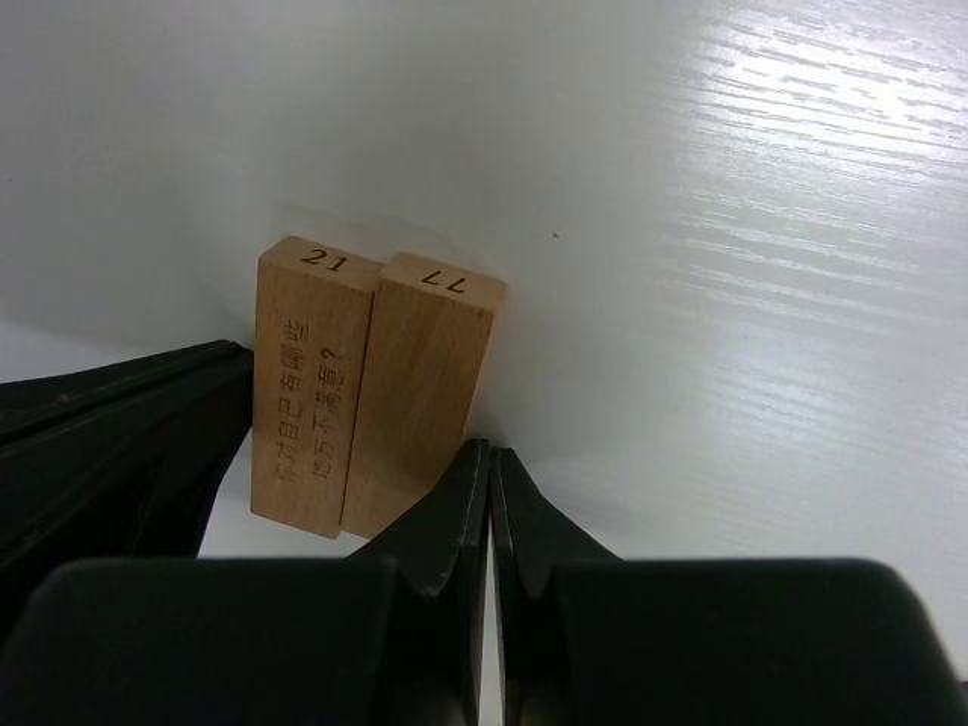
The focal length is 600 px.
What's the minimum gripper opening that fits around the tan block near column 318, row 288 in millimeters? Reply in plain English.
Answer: I'd say 24 mm.
